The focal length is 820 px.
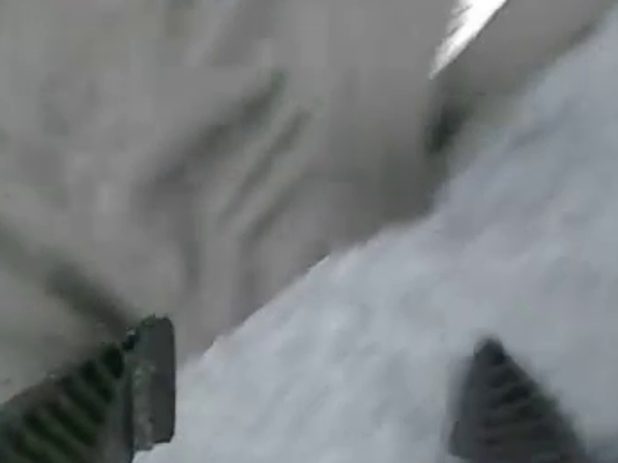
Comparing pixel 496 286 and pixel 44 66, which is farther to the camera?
pixel 496 286

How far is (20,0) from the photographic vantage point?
18.0cm

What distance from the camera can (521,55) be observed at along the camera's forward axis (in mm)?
206

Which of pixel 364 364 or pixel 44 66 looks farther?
pixel 364 364

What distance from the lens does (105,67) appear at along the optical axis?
18.8 centimetres

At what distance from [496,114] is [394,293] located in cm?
5.4

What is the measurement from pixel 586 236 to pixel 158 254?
0.115 meters

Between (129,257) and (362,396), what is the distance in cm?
7.8

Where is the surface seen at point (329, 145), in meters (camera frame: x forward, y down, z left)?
(0.205, -0.021, -0.005)

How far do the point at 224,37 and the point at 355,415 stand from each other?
0.112 metres

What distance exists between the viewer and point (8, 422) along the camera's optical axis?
0.102 metres

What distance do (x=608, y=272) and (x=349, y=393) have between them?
0.078 metres

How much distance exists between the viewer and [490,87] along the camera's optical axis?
0.209m

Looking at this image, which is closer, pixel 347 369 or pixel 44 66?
pixel 44 66

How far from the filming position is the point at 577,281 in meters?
0.237

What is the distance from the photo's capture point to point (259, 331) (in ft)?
0.728

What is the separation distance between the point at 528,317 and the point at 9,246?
0.463 ft

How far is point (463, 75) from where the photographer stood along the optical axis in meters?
0.204

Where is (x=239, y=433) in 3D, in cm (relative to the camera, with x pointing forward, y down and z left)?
(23.1, 5.7, 2.0)

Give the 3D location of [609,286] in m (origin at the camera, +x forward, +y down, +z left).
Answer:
(0.240, 0.015, -0.082)

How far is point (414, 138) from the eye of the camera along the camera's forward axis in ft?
0.682
